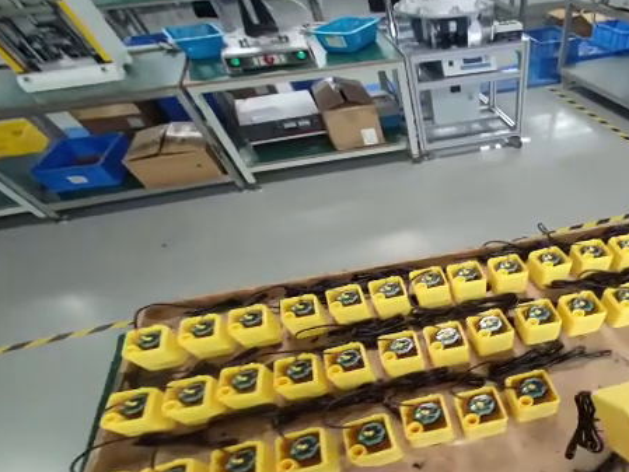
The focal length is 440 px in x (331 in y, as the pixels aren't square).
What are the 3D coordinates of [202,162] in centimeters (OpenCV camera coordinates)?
(-53.3, -50.6, 280.9)

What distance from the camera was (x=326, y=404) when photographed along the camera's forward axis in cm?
64.3

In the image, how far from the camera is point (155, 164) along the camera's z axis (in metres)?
2.892

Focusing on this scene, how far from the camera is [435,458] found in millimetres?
531

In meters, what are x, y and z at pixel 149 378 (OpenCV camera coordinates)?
(-0.254, 0.316, 0.823)

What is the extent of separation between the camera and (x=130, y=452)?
714 mm

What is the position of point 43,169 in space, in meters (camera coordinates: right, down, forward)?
(-1.546, -0.500, 3.540)

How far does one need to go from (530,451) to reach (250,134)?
9.427 feet

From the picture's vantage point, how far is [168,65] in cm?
287.8

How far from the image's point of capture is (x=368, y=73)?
2930 millimetres

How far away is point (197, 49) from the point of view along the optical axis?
2.805m

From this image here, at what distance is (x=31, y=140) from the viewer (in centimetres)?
380.0

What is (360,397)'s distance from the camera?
645mm
